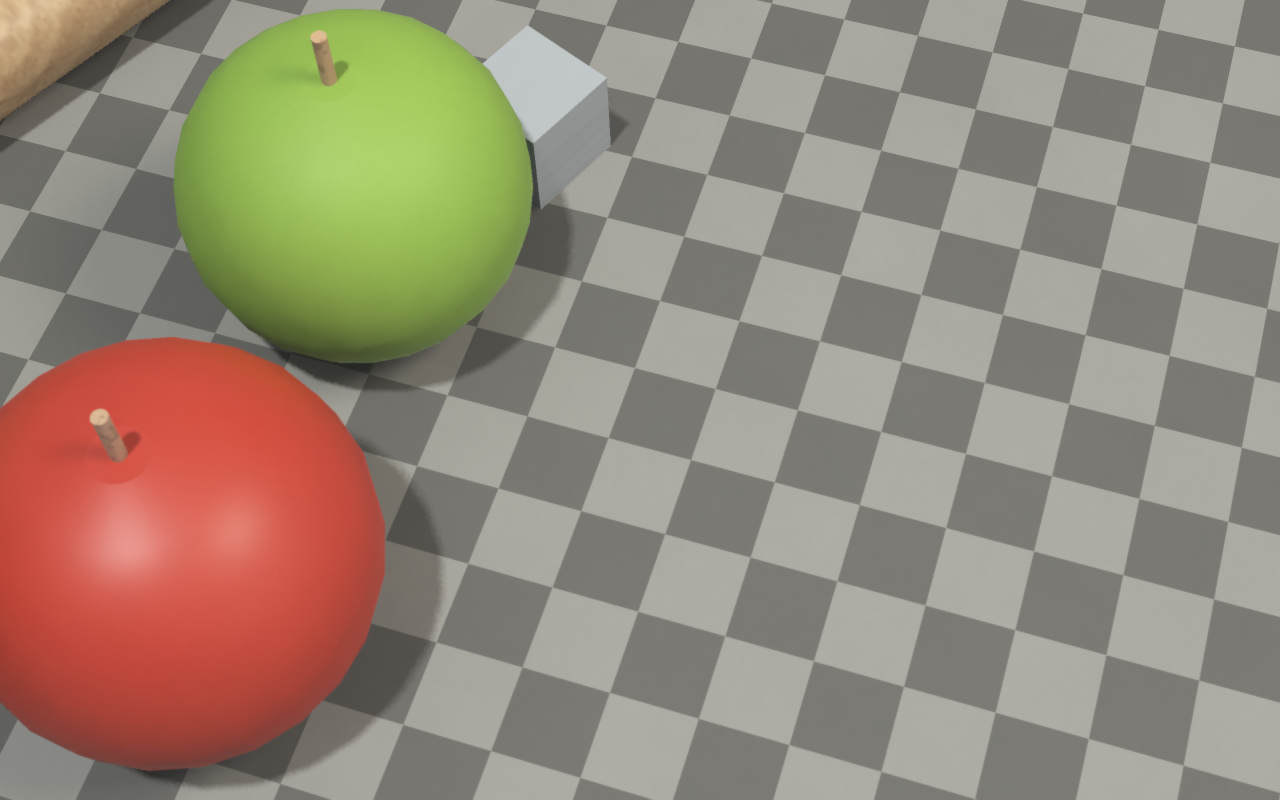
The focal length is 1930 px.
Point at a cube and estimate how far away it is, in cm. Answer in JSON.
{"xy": [553, 109], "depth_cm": 34.6}
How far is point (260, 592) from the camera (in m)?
0.27
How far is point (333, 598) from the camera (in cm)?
27.5
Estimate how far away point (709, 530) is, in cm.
32.4
